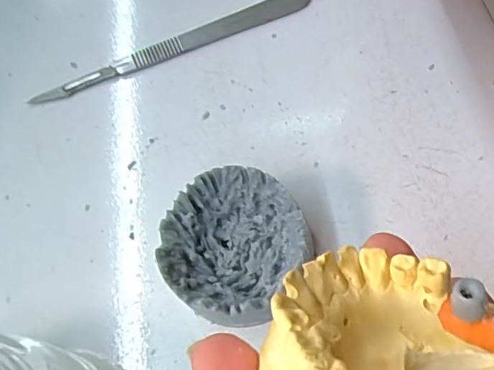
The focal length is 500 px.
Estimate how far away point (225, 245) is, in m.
0.17
